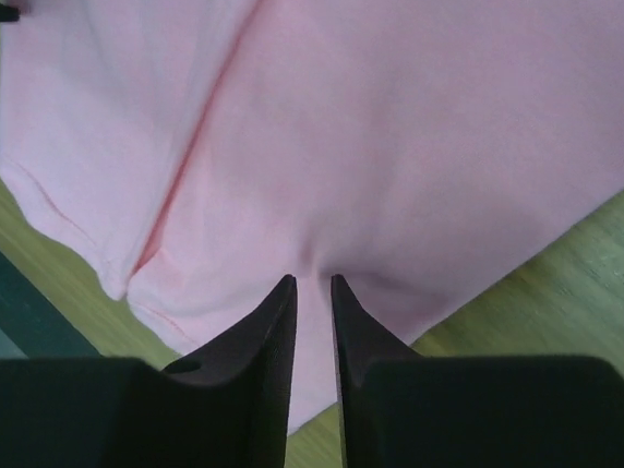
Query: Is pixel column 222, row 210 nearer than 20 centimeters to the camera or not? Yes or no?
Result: yes
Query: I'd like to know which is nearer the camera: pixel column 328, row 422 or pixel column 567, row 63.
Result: pixel column 567, row 63
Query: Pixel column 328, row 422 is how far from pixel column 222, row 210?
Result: 11.6 centimeters
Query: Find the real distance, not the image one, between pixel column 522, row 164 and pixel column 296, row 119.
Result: 6.8 centimeters
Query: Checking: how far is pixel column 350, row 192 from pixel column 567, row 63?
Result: 6.8 centimeters
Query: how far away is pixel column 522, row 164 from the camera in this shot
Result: 10.8 centimeters
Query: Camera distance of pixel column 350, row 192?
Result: 13.8 centimeters
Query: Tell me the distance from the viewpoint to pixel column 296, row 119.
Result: 13.7 centimeters
